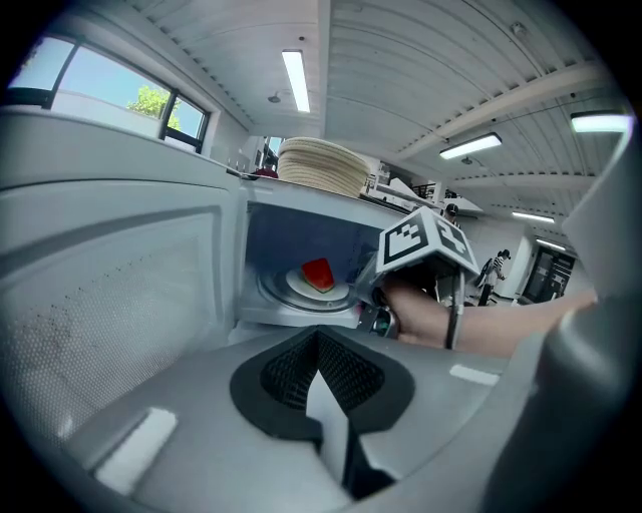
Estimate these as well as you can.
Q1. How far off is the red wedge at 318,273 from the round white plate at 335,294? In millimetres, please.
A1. 62 millimeters

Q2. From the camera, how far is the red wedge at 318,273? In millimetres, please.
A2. 349 millimeters

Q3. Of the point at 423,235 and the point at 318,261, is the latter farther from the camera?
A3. yes

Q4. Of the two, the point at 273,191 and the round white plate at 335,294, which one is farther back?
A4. the round white plate at 335,294

